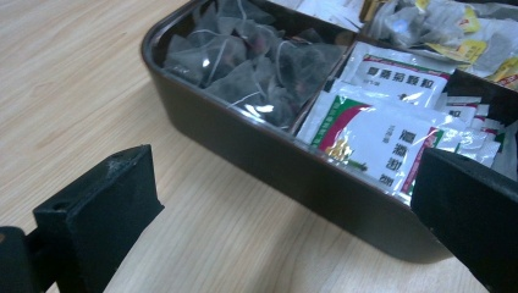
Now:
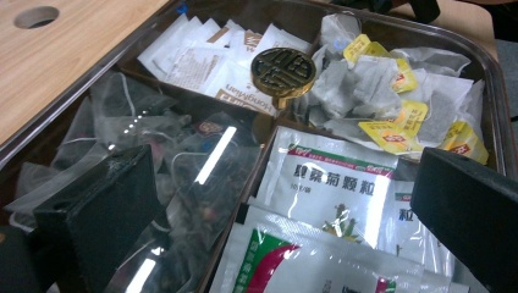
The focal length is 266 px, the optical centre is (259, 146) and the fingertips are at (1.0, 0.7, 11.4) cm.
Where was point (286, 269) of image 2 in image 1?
[361, 118]
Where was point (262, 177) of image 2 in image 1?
[339, 75]
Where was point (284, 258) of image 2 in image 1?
[359, 112]
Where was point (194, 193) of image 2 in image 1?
[290, 73]
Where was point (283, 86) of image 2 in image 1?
out of view
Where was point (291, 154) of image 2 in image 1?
[366, 60]
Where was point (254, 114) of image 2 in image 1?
[338, 31]
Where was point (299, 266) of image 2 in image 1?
[371, 117]
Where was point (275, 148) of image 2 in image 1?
[353, 56]
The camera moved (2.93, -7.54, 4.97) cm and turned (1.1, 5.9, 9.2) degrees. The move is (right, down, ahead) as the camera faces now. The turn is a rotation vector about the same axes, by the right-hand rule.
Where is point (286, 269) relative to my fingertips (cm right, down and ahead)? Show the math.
Match in image 1: (361, 118)
Lens distortion: small
Corrected for the turn = (361, 118) rotated by (-1.1, -5.9, -9.2) degrees = (325, 111)
Parallax in y = 111 - 269 = -158 px
Pixels from centre = 111 - 146 = -35 px
Depth = (focal length · move down - pixels from centre · move ahead) / parallax = (266 · (-7.54) - (-35) · 4.97) / (-158) = (-2005.64 - (-173.95)) / (-158) = -1831.69 / (-158) = 11.6 cm
Right of the camera = (x - centre x) · depth / focal length = (286 - 259) · 11.6 / 266 = 1.2 cm
Down from the camera = (y - centre y) · depth / focal length = (269 - 146) · 11.6 / 266 = 5.4 cm
From the fingertips = (right, down, depth) - fingertips = (1.2, 5.4, 11.6) - (1.0, 0.7, 11.4) = (0.2, 4.7, 0.2) cm
Is that point where the fingertips would close? no
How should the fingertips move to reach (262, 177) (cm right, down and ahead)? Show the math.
Match in image 1: (339, 75)
Lens distortion: small
Corrected for the turn = (339, 75) rotated by (-1.1, -5.9, -9.2) degrees = (298, 73)
Parallax in y = 73 - 177 = -104 px
Pixels from centre = 73 - 146 = -73 px
Depth = (focal length · move down - pixels from centre · move ahead) / parallax = (266 · (-7.54) - (-73) · 4.97) / (-104) = (-2005.64 - (-362.81)) / (-104) = -1642.83 / (-104) = 15.8 cm
Right of the camera = (x - centre x) · depth / focal length = (262 - 259) · 15.8 / 266 = 0.2 cm
Down from the camera = (y - centre y) · depth / focal length = (177 - 146) · 15.8 / 266 = 1.8 cm
From the fingertips = (right, down, depth) - fingertips = (0.2, 1.8, 15.8) - (1.0, 0.7, 11.4) = (-0.8, 1.1, 4.4) cm
Is that point where the fingertips would close? no
